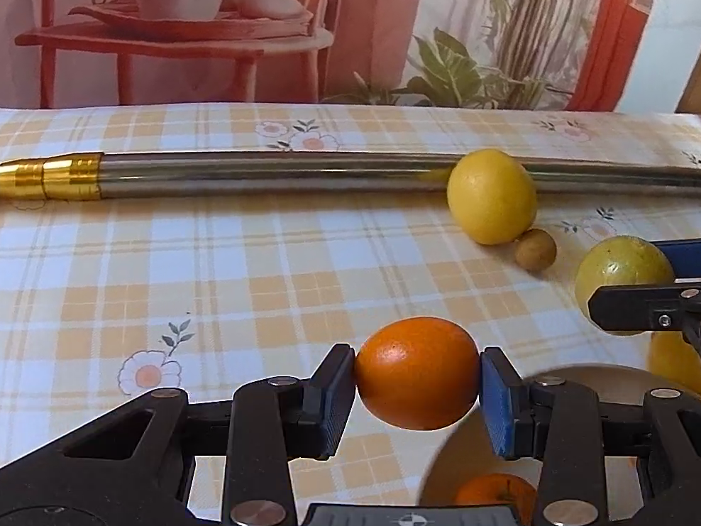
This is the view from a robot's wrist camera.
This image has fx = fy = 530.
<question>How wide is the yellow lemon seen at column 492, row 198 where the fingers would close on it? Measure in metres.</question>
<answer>around 0.060 metres</answer>
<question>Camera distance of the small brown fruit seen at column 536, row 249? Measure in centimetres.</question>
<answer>around 32.5 centimetres</answer>
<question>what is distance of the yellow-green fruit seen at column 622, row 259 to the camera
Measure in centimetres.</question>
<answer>around 22.0 centimetres</answer>
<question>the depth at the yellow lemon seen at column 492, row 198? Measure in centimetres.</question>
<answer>around 31.9 centimetres</answer>
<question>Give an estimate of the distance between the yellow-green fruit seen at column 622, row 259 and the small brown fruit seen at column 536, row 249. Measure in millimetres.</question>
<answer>around 106 millimetres</answer>
